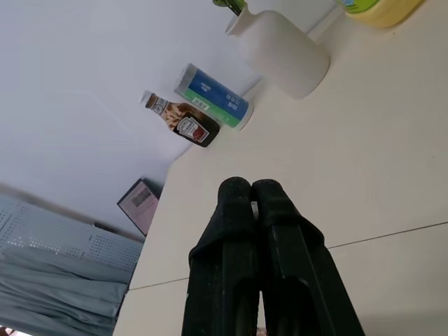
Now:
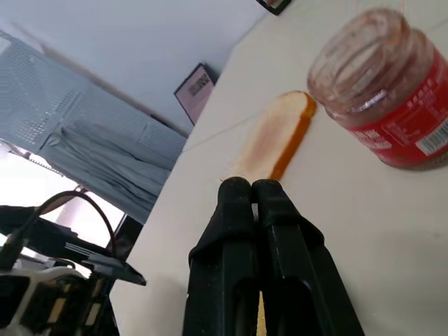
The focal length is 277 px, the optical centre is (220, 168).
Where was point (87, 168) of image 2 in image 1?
[19, 304]
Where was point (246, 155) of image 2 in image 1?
out of view
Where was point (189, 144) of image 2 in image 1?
[135, 282]
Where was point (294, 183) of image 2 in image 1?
out of view
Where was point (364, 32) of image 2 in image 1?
out of view
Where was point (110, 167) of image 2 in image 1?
[49, 296]
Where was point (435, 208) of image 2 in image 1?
out of view
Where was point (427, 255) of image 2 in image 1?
out of view
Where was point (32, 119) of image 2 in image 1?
out of view
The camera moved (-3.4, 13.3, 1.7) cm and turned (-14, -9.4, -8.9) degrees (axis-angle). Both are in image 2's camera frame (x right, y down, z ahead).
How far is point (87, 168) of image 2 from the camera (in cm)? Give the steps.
Match in image 1: (19, 304)
Lens distortion: small
Without the rotation = (19, 304) rotated by (14, 9.4, 8.9) degrees = (81, 196)
Disparity in y = 196 - 168 = 28 px
Pixels from centre = 196 - 168 = 28 px
Depth = (focal length · move down - pixels from centre · move ahead) / disparity = (277 · 13.3 - 28 · 1.7) / 28 = (3684.1 - 47.6) / 28 = 3636.5 / 28 = 129.9 cm
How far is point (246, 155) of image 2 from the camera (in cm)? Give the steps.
Match in image 1: out of view, so can't triangulate
Estimated depth ≈ 34.7 cm
